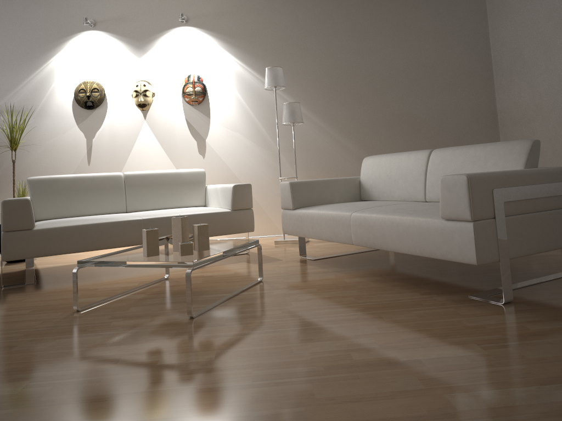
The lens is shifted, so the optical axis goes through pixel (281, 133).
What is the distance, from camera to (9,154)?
4.96 metres

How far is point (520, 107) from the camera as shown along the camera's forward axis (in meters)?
4.82

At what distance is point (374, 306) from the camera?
2.20 metres

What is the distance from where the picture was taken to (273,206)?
16.6ft

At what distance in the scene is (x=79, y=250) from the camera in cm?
326

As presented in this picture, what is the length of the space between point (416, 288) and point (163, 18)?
12.8 feet

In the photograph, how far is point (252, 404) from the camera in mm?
1321

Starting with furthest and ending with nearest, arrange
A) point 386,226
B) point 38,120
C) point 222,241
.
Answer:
point 38,120, point 222,241, point 386,226

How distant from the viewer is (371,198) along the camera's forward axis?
3.61 m

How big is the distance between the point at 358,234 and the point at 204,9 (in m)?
3.36

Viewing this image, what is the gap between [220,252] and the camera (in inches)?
96.7

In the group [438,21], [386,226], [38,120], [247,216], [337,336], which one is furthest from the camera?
[438,21]

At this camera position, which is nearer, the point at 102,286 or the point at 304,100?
the point at 102,286

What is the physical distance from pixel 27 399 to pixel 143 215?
7.17 feet

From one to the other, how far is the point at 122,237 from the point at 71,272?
0.57m

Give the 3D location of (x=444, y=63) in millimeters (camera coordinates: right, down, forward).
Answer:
(1797, -776, 5290)

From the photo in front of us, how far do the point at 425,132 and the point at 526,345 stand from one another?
3.73 m

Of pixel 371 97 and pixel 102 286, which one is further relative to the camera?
pixel 371 97

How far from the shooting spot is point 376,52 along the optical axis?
207 inches

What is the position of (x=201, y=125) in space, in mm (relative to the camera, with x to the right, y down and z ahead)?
(-839, -84, 5087)

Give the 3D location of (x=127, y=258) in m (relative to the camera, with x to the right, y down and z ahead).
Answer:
(-0.78, 0.64, 2.45)

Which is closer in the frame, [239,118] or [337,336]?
[337,336]

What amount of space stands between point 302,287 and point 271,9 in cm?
341
